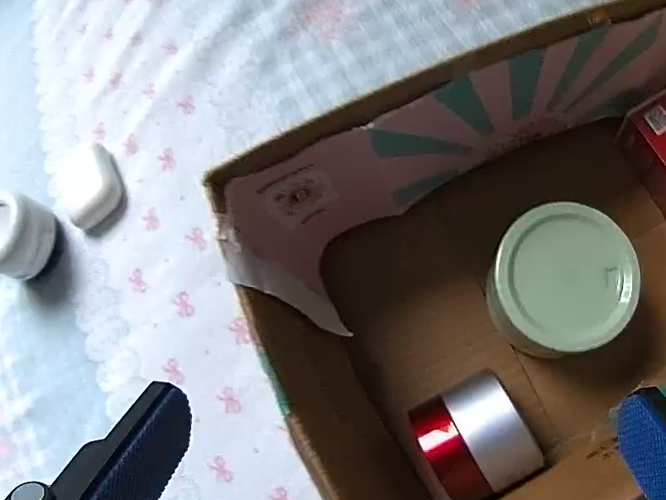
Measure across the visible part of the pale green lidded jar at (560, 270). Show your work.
Physical span ≈ 7.0 cm
Edges: (550, 202), (574, 355)
Span in the image = √((574 - 550)² + (355 - 202)²) = 155 px
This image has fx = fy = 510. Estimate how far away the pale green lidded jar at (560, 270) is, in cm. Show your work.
Depth = focal length · physical span / span in the image = 510 · 7.0 / 155 = 23.0 cm
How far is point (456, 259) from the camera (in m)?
0.263
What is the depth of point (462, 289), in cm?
25.9
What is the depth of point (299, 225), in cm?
23.6
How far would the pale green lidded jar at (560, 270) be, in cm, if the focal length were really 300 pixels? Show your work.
Depth = focal length · physical span / span in the image = 300 · 7.0 / 155 = 13.5 cm
